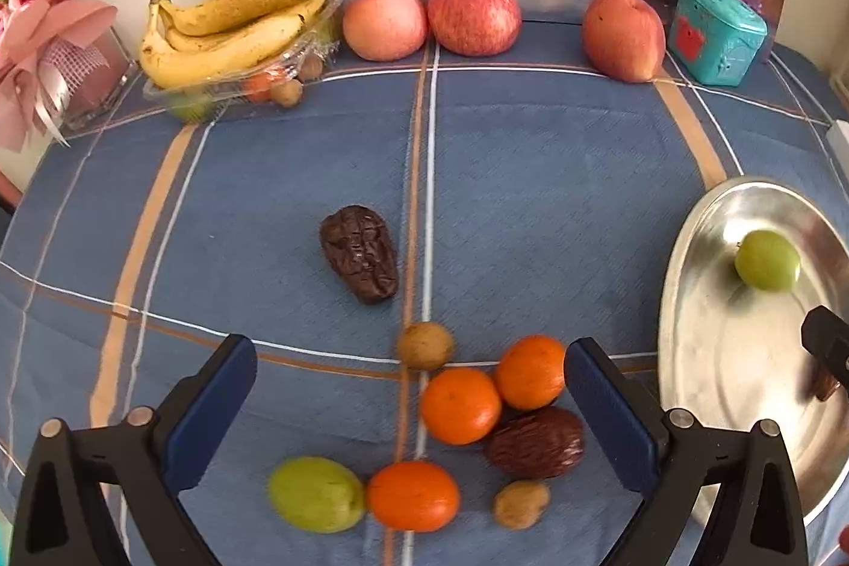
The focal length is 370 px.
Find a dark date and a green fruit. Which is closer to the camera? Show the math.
Dark date: at (355, 238), depth ≈ 19.0 cm
Green fruit: at (315, 494), depth ≈ 12.5 cm
Compare the depths: 12.5 < 19.0
Answer: green fruit
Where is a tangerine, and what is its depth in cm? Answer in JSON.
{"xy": [459, 401], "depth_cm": 14.3}
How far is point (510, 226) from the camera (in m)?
0.207
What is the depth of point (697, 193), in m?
0.190
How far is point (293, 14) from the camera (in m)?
0.255
